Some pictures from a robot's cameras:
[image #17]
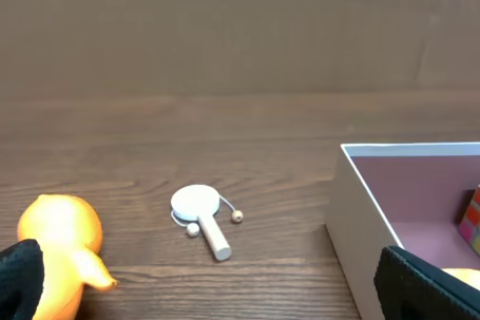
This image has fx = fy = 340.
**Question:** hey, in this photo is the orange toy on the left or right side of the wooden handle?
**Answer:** left

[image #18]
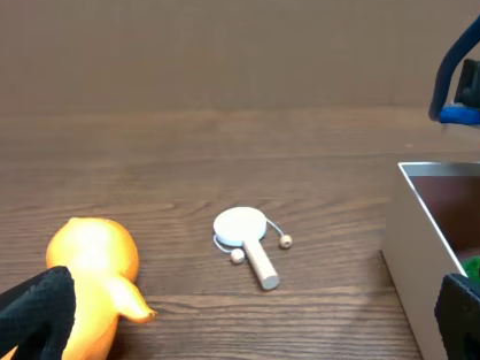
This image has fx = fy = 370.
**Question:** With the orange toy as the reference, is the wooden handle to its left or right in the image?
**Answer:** right

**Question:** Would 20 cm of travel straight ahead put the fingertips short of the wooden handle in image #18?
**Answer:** No.

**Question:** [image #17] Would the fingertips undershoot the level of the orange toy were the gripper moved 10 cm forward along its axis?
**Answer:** Yes.

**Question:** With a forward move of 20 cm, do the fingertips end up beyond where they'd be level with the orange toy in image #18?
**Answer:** Yes.

